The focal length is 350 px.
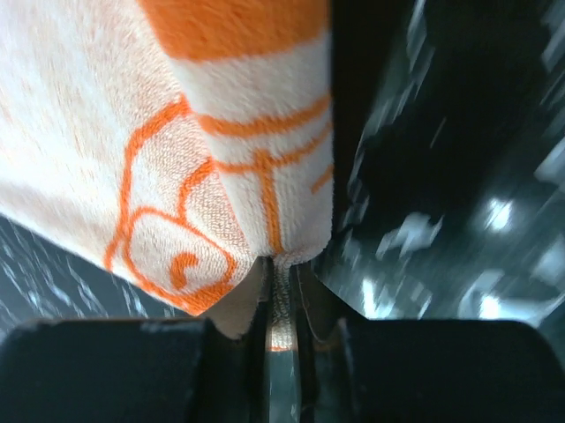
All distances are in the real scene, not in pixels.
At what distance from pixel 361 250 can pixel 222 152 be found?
65mm

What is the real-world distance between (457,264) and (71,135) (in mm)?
173

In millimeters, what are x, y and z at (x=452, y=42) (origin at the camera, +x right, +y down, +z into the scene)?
(42, -44, 87)

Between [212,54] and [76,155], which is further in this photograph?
[76,155]

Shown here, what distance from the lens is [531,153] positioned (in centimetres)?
9.2

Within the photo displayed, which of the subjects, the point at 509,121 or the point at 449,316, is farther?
the point at 449,316

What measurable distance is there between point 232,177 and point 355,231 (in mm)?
51

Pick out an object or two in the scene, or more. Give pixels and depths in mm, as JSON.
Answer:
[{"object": "towel", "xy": [177, 132], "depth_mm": 133}]

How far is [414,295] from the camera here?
13.5cm

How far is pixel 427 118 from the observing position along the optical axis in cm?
9.9

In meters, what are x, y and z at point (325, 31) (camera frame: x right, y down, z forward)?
(0.011, -0.050, 0.094)

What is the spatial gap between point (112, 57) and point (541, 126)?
14.4cm

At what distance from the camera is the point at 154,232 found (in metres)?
0.164

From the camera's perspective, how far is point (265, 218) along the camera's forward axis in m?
0.119

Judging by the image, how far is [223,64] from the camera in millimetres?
93

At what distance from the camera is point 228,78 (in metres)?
0.095

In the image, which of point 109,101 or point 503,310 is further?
point 109,101

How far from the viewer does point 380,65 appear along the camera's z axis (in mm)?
97
